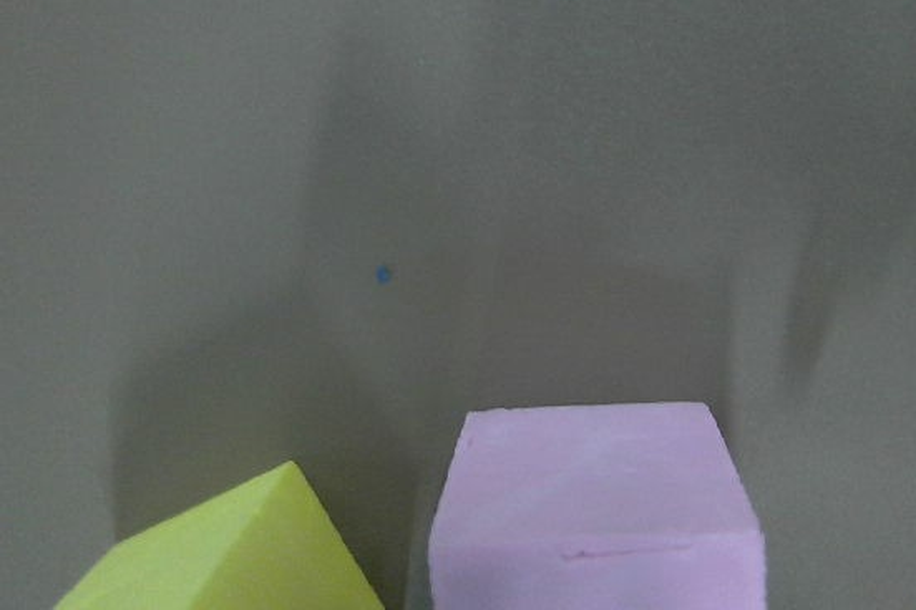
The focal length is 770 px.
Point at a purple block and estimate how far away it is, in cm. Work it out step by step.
Position in the image: (576, 506)
Edges: (440, 506), (749, 506)
Span in the image = 749 - 440 = 309 px
Actual span ≈ 6.1 cm
Depth = focal length * actual span / span in the image = 770 * 6.1 / 309 = 15.2 cm
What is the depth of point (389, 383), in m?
0.207
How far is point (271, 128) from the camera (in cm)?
19.6
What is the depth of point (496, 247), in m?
0.199
